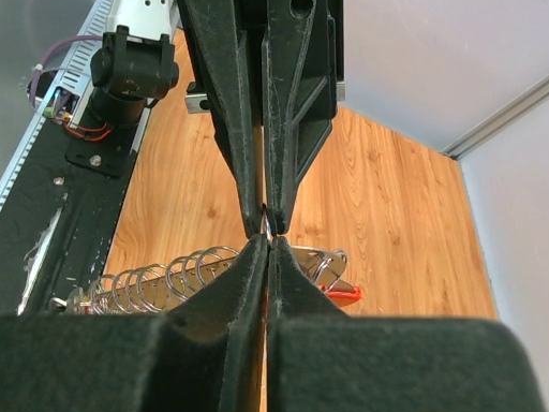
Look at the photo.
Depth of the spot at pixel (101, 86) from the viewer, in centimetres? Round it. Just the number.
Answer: 48
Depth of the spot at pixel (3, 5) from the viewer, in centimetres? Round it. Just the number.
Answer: 57
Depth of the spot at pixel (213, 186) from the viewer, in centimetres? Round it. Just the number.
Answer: 61
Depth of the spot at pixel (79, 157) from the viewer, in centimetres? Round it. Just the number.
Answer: 52
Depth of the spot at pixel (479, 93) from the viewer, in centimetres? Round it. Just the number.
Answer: 89
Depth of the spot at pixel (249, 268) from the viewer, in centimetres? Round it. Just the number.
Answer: 11
